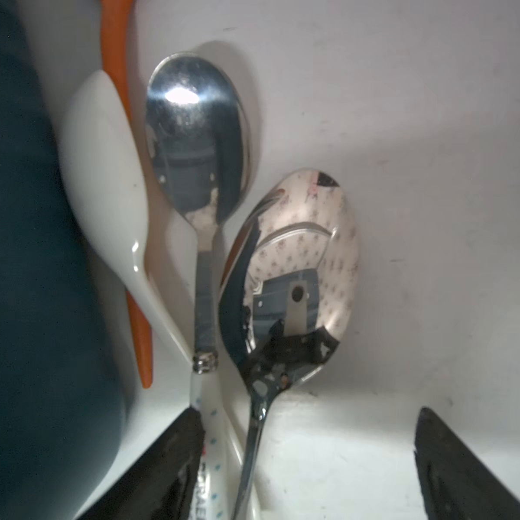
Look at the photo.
Would shifting the smaller steel spoon @ (198, 149) a little to the right in the picture bring it closer to the large polished steel spoon @ (297, 252) there? -> Yes.
Suppose the large polished steel spoon @ (297, 252) is rotated so it points at the smaller steel spoon @ (198, 149). Does it then point right or left in the camera's view? -> Left.
